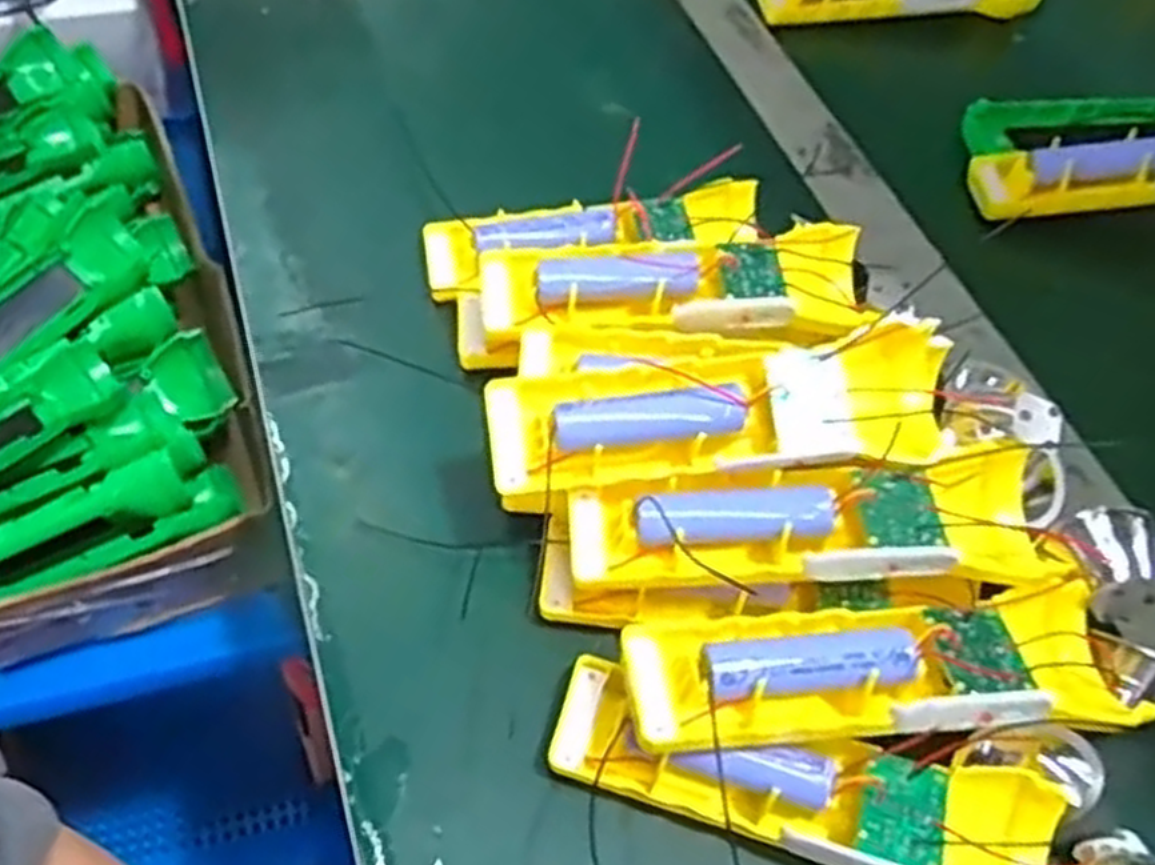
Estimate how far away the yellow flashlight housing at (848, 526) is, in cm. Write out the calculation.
Opposite edges: (570, 564), (1053, 516)
Actual span: about 17.2 cm
Apparent span = sqrt((1053 - 570)^2 + (564 - 516)^2) = 485 px
Focal length: about 1000 px
Depth = focal length * actual span / apparent span = 1000 * 17.2 / 485 = 35.5 cm
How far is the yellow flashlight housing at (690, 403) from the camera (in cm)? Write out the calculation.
Opposite edges: (487, 444), (939, 386)
Actual span: about 16.7 cm
Apparent span = sqrt((939 - 487)^2 + (444 - 386)^2) = 456 px
Depth = focal length * actual span / apparent span = 1000 * 16.7 / 456 = 36.6 cm
